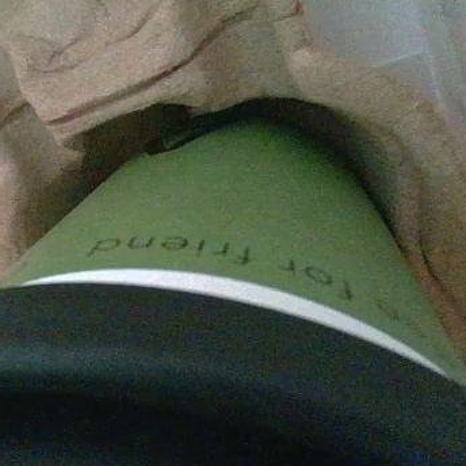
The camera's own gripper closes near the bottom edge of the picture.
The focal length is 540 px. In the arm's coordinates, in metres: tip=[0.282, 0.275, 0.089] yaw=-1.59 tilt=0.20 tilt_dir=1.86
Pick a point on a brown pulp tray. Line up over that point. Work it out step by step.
Brown pulp tray: at (39, 46)
Going straight down, the gripper lands at: (211, 243)
Error right in the image: about -0.036 m
Error up in the image: about 0.060 m
Image right, in the arm's axes = (cos(yaw), sin(yaw)) = (cos(-1.59), sin(-1.59)) = (-0.019, -1.000)
Image up, in the arm's axes = (-sin(yaw), cos(yaw)) = (1.000, -0.019)
Move = error right * image right + error up * image up = -0.036 * (-0.019, -1.000) + 0.060 * (1.000, -0.019) = (0.061, 0.035) m
New position = tip + move = (0.282, 0.275) + (0.061, 0.035) = (0.343, 0.310) m
Length of the move = sqrt(0.061^2 + 0.035^2) = 0.070 m
Lined up before moving (within 0.02 m)? 0.070 >= 0.02, so no
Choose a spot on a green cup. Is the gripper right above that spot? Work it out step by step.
Green cup: at (244, 216)
Going straight down, the gripper lands at: (211, 243)
Error right in the image: about 0.010 m
Error up in the image: about 0.045 m
Image right, in the arm's axes = (cos(yaw), sin(yaw)) = (cos(-1.59), sin(-1.59)) = (-0.019, -1.000)
Image up, in the arm's axes = (-sin(yaw), cos(yaw)) = (1.000, -0.019)
Move = error right * image right + error up * image up = 0.010 * (-0.019, -1.000) + 0.045 * (1.000, -0.019) = (0.045, -0.011) m
New position = tip + move = (0.282, 0.275) + (0.045, -0.011) = (0.327, 0.264) m
Length of the move = sqrt(0.045^2 + (-0.011)^2) = 0.046 m
Lined up (within 0.02 m)? 0.046 >= 0.02, so no
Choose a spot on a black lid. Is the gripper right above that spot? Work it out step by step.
Black lid: at (175, 439)
Going straight down, the gripper lands at: (211, 243)
Error right in the image: about 0.005 m (as if seen from straight overhead; perspective puts the point's pixel left of the landing spot)
Error up in the image: about 0.037 m (as if seen from straight overhead; perspective puts the point's pixel below the landing spot)
Image right, in the arm's axes = (cos(yaw), sin(yaw)) = (cos(-1.59), sin(-1.59)) = (-0.019, -1.000)
Image up, in the arm's axes = (-sin(yaw), cos(yaw)) = (1.000, -0.019)
Move = error right * image right + error up * image up = 0.005 * (-0.019, -1.000) + 0.037 * (1.000, -0.019) = (0.037, -0.006) m
New position = tip + move = (0.282, 0.275) + (0.037, -0.006) = (0.319, 0.269) m
Length of the move = sqrt(0.037^2 + (-0.006)^2) = 0.037 m
Lined up (within 0.02 m)? 0.037 >= 0.02, so no
